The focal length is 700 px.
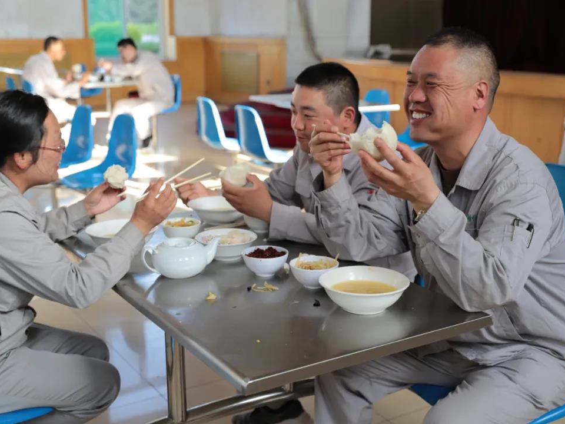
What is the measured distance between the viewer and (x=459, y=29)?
1.84 meters

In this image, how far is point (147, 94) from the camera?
8296 mm

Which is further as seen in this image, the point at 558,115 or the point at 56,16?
the point at 56,16

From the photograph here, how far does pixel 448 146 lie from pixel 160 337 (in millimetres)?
1867

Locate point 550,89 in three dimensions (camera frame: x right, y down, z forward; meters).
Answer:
(2.38, -1.09, 6.26)

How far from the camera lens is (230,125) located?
926 cm

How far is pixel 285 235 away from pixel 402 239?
0.37 meters

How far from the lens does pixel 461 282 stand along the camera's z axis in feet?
5.23

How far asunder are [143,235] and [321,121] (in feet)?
2.85

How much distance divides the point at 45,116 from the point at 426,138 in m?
1.03

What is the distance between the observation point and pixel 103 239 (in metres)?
2.17

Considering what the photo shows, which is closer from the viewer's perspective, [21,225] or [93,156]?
[21,225]

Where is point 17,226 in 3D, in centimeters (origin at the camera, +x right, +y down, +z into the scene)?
(-65, 4, 172)

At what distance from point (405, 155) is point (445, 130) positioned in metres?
0.31

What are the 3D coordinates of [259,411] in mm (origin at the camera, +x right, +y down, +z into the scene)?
(-83, 711, 2515)

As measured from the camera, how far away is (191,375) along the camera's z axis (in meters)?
2.89

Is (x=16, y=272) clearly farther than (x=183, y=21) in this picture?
No

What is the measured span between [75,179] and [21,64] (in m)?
7.48

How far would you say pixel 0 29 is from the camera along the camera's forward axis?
10811mm

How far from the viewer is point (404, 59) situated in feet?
36.2

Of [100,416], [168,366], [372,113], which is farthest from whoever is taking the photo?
[372,113]

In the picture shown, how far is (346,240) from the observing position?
1.96 metres

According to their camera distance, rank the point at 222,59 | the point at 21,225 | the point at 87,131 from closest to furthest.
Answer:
1. the point at 21,225
2. the point at 87,131
3. the point at 222,59
